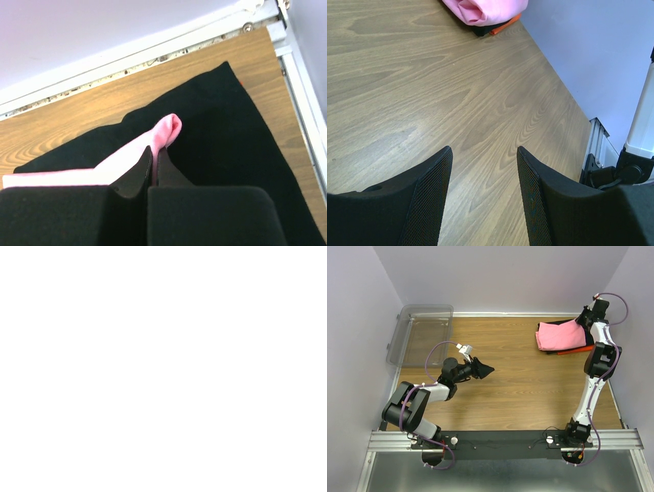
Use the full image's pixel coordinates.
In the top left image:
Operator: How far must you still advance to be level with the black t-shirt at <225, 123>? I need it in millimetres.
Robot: 33 millimetres more.
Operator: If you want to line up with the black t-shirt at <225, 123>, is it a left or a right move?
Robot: Right, I think.
